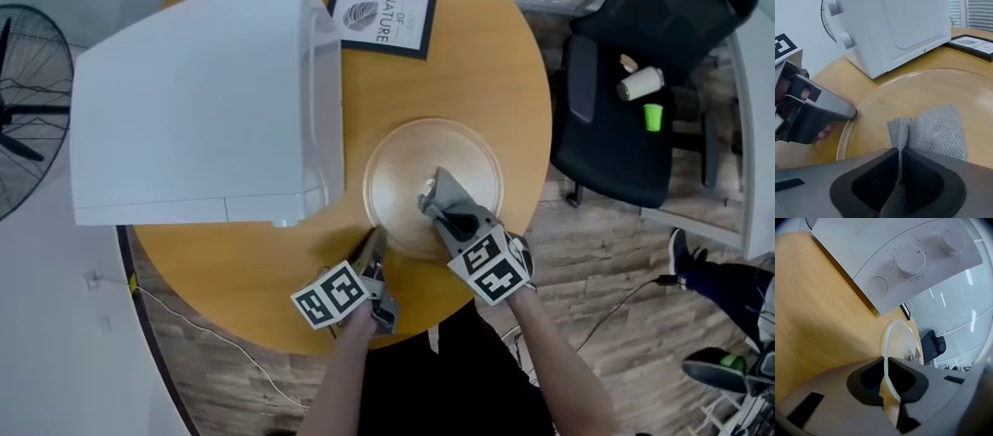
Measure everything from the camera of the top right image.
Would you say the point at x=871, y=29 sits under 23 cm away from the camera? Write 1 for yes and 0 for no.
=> 1
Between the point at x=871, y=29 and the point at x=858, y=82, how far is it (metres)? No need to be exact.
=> 0.15 m.
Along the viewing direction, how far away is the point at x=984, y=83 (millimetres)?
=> 127 mm.
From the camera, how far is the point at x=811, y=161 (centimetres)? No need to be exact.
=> 17 cm.
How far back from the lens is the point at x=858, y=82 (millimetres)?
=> 290 mm.
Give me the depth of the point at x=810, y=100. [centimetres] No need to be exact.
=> 13 cm.
